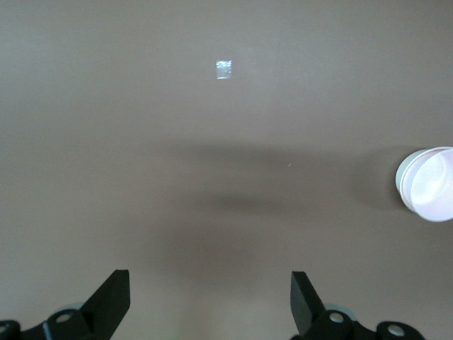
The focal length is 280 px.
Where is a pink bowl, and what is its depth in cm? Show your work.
Position in the image: (433, 186)
Opposite edges: (423, 149), (423, 218)
Size in pixels = 218 − 149 = 69 px
True size ≈ 12.3 cm
Depth = focal length × true size ÷ size in pixels = 280 × 12.3 ÷ 69 = 49.9 cm
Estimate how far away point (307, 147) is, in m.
0.504
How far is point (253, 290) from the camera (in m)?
0.605
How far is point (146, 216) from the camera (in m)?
0.582
